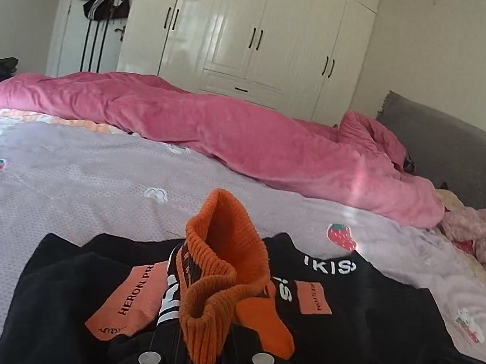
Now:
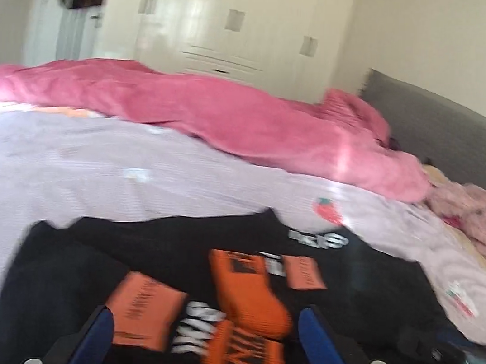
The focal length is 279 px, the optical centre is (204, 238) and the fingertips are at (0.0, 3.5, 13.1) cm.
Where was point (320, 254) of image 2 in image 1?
[330, 280]
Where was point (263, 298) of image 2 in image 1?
[270, 323]
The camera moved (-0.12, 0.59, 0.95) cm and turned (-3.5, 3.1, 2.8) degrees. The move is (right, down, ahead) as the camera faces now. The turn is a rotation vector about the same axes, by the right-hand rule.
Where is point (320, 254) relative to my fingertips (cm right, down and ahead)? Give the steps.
Match in image 1: (330, 280)
Lens distortion: too large to triangulate
Depth ≈ 32.5 cm
Right of the camera ≈ 14.4 cm
Down from the camera ≈ 2.0 cm
From the fingertips = (right, down, depth) − fingertips = (14.4, 2.0, 32.5) − (0.0, 3.5, 13.1) = (14.4, -1.5, 19.4) cm
Between the fingers? no
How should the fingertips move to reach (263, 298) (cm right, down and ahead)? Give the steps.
Match in image 1: (270, 323)
Lens distortion: small
With the camera's turn undone = (270, 323) rotated by (3.5, -3.1, -2.8) degrees = (257, 301)
Parallax in x = 257 − 263 = -6 px, too small to triangulate
Depth ≈ 23.3 cm
Right of the camera = (x − centre x) × depth / focal length = (263 − 204) × 23.3 / 279 = 4.9 cm
Down from the camera = (y − centre y) × depth / focal length = (298 − 238) × 23.3 / 279 = 5.0 cm
From the fingertips = (right, down, depth) − fingertips = (4.9, 5.0, 23.3) − (0.0, 3.5, 13.1) = (4.9, 1.5, 10.2) cm
Between the fingers? no
